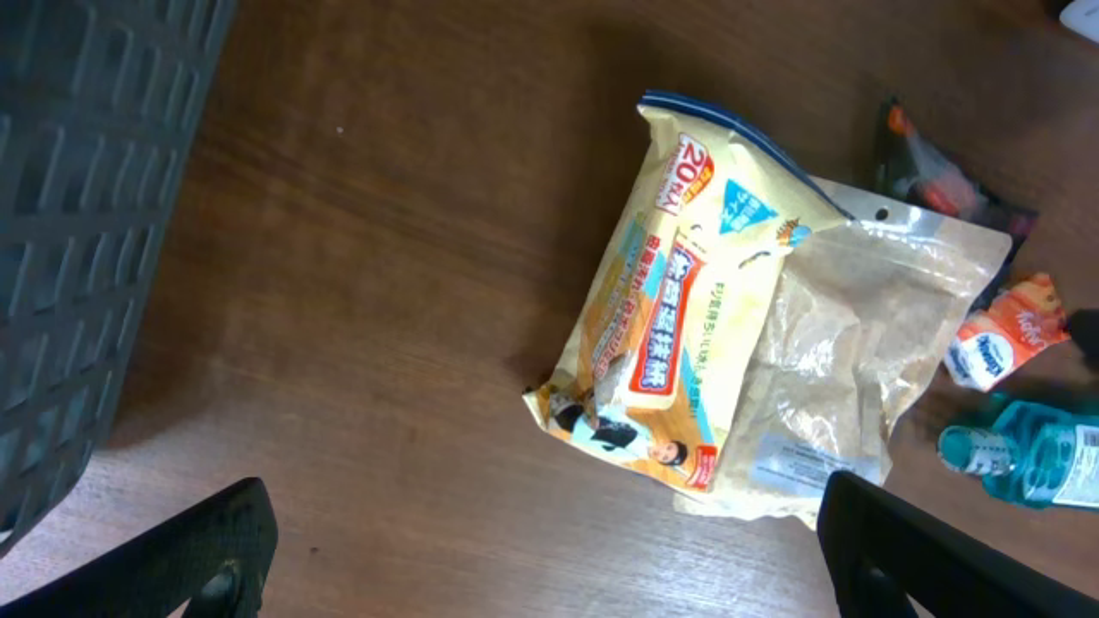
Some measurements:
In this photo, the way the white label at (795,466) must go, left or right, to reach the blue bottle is right.
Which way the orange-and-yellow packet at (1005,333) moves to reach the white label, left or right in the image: left.
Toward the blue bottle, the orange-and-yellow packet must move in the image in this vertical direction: down.
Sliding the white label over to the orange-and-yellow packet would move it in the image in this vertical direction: up.
